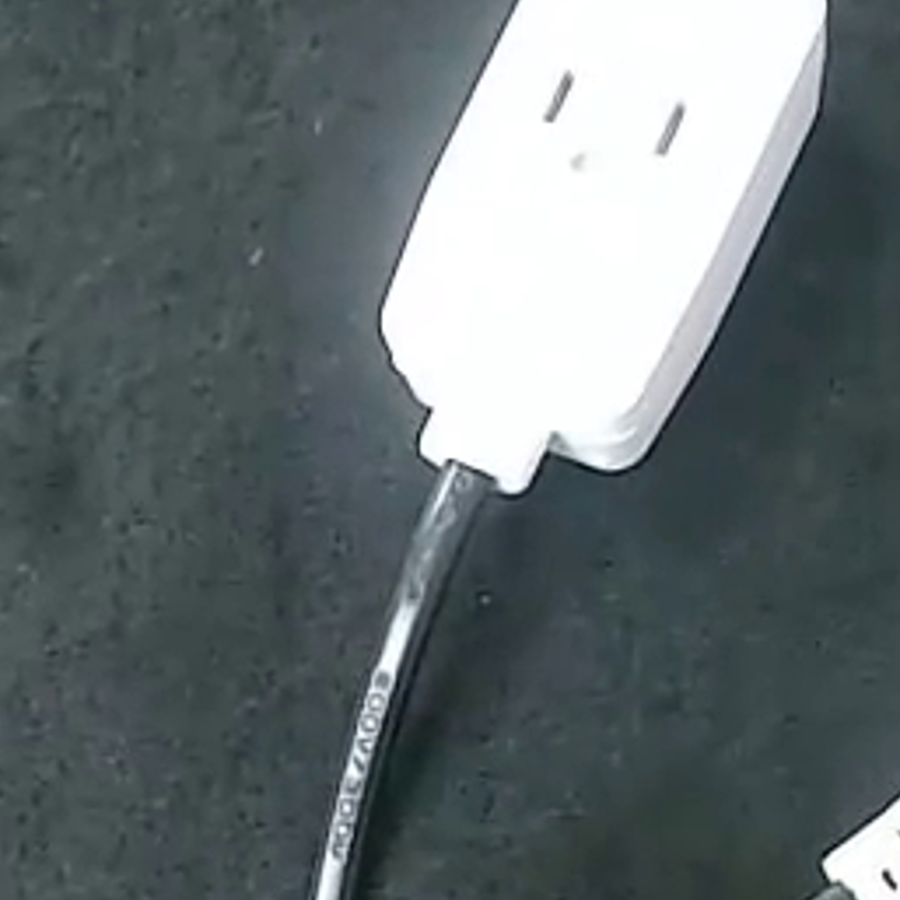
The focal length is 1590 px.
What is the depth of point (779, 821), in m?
0.16
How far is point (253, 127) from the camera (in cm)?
18.6
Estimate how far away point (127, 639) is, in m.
0.18
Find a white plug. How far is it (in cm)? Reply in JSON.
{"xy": [635, 124], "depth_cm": 15.5}
